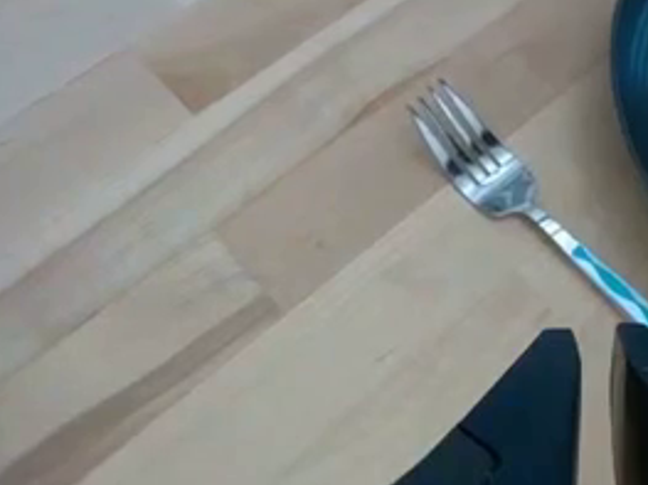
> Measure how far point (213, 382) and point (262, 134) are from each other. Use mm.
I'd say 106 mm.
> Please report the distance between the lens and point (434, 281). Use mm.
I'd estimate 325 mm.
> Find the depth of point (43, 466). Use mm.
Roughly 315 mm from the viewpoint.
